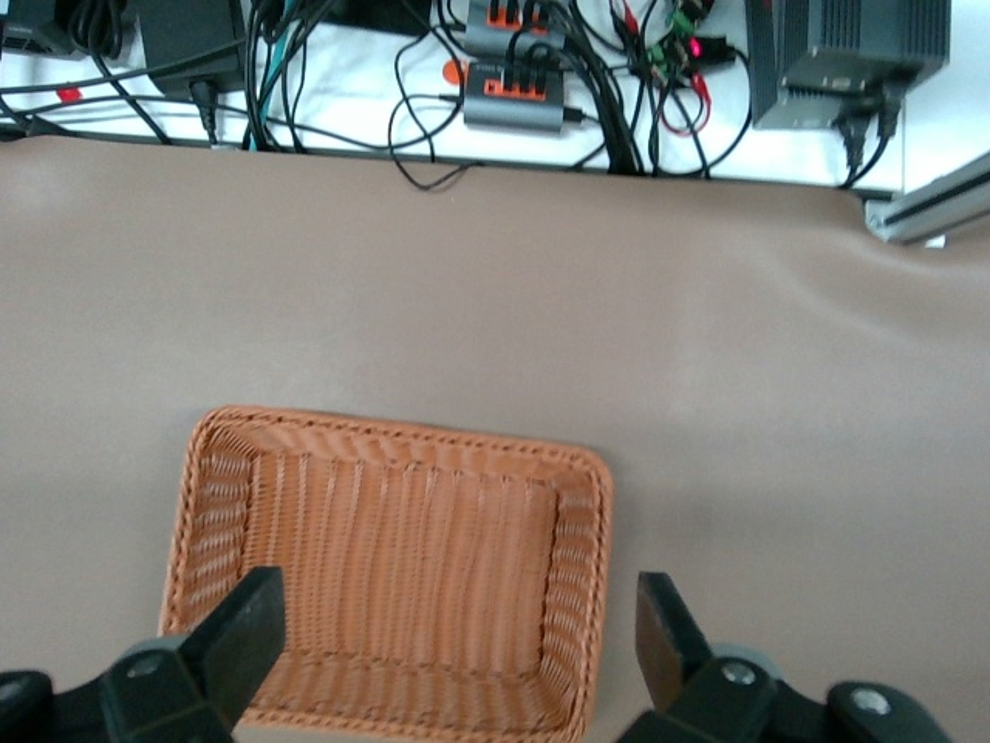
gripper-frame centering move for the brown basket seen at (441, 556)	Left 4.2 cm; down 12.8 cm
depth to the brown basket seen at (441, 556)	53.4 cm
